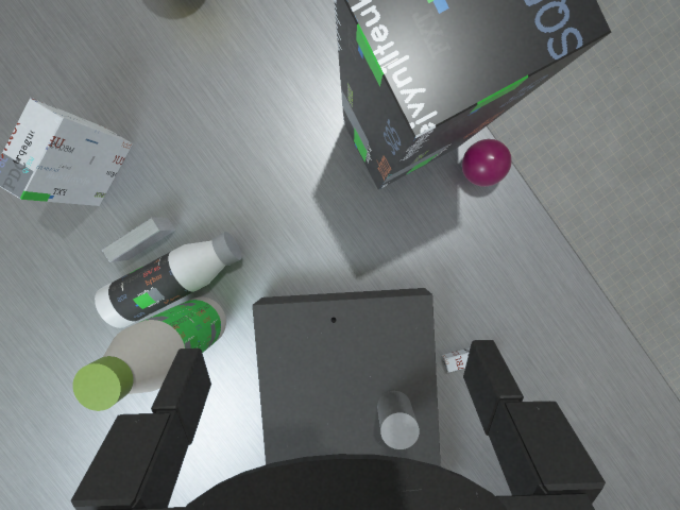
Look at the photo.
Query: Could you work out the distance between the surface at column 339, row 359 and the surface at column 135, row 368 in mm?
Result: 169
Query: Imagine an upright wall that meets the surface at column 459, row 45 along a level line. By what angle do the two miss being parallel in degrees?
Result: 90
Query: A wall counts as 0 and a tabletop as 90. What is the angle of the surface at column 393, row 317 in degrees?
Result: 90
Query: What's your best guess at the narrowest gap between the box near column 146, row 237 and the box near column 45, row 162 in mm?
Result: 47
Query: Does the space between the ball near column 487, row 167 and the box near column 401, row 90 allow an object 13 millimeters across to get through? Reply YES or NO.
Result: NO
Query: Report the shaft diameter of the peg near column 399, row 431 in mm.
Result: 32
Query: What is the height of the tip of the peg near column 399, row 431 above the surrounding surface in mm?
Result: 41
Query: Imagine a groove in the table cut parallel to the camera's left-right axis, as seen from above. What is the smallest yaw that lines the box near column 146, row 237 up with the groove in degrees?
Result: 31
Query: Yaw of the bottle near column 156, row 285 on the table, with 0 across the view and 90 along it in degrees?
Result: 27
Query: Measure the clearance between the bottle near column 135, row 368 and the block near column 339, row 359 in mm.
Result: 39
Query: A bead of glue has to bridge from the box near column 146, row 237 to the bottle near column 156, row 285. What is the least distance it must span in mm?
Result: 16
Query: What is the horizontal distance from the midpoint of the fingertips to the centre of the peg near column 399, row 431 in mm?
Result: 125
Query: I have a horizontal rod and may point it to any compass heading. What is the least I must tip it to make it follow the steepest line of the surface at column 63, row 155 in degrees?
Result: 90
